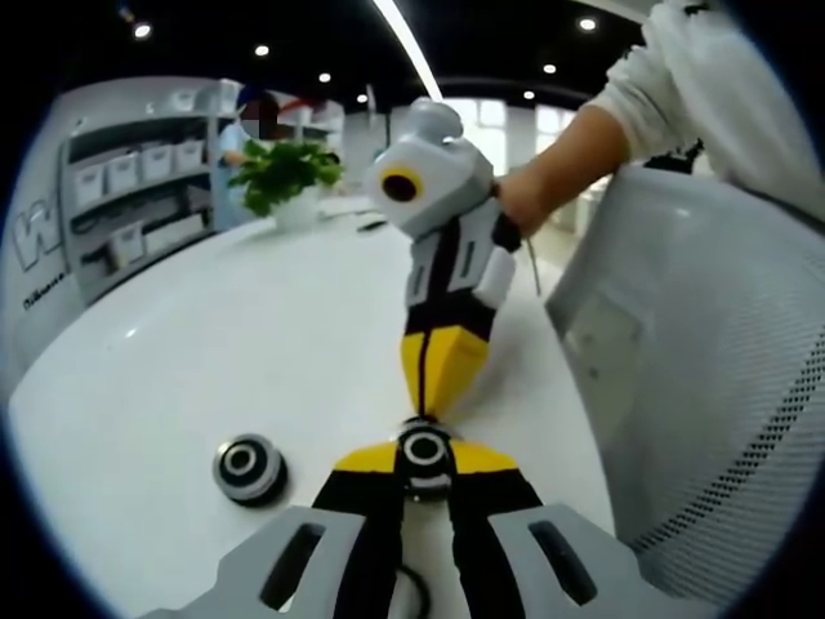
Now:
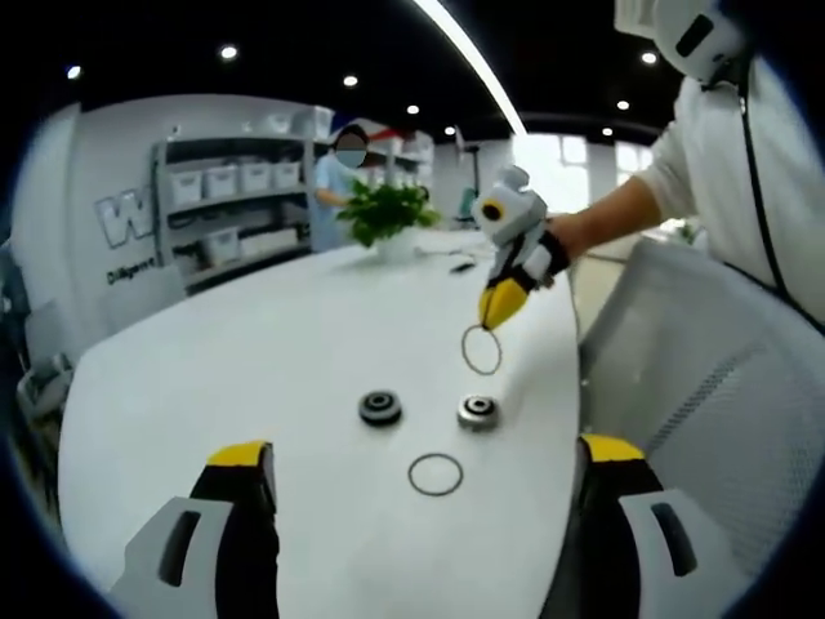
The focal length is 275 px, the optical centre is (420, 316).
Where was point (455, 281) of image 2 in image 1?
[365, 241]
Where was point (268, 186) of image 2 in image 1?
[170, 170]
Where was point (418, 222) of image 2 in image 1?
[320, 181]
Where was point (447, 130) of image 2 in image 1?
[360, 98]
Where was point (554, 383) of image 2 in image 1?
[537, 374]
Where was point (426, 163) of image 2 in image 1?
[335, 132]
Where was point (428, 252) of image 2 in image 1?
[334, 214]
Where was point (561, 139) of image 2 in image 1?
[479, 103]
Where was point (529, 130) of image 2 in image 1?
[445, 95]
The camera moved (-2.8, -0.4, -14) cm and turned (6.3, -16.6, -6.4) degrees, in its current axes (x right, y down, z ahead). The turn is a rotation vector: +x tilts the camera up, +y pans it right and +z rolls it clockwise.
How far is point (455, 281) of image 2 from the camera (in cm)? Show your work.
In image 1: (365, 241)
Lens distortion: small
Without the rotation = (365, 241) rotated by (-6.3, 16.6, 6.4) degrees = (452, 272)
Disparity in y = 272 - 281 = -9 px, too small to triangulate
Estimated depth ≈ 70.3 cm
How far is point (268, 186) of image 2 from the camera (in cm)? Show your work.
In image 1: (170, 170)
Lens distortion: too large to triangulate
Estimated depth ≈ 190.8 cm
